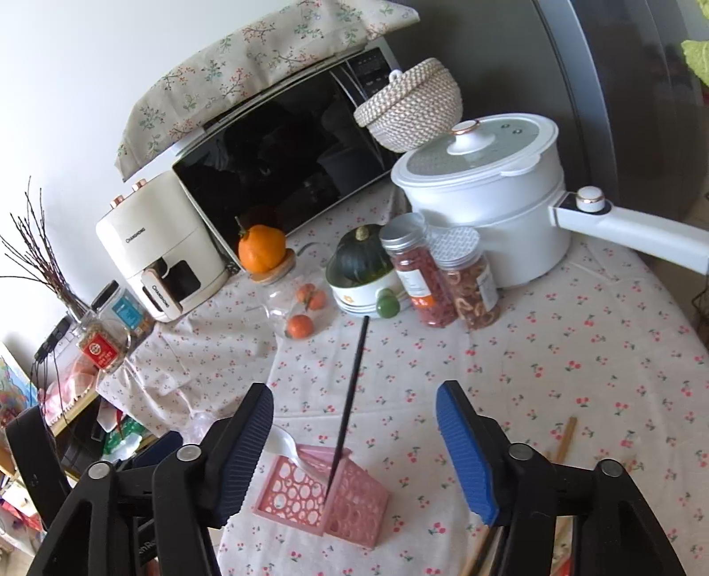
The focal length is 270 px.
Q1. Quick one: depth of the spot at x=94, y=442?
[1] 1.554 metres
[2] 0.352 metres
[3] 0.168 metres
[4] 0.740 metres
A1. 4

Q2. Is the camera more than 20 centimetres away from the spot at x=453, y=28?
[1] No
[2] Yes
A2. 2

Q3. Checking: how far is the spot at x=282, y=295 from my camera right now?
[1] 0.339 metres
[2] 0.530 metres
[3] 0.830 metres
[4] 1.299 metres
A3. 2

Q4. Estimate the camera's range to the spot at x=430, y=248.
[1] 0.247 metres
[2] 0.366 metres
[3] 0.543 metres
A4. 2

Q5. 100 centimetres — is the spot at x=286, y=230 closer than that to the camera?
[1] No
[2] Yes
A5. 2

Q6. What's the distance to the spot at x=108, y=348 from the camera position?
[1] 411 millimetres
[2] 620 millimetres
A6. 2

